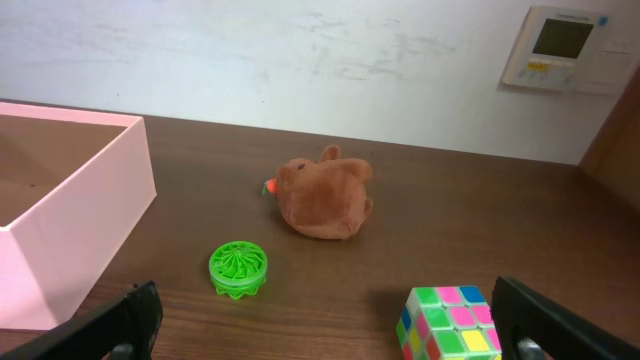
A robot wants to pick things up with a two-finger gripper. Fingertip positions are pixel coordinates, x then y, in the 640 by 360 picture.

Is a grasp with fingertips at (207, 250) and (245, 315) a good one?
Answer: Yes

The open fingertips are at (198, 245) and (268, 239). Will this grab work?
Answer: No

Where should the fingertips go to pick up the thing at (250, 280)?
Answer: [[198, 277], [277, 272]]

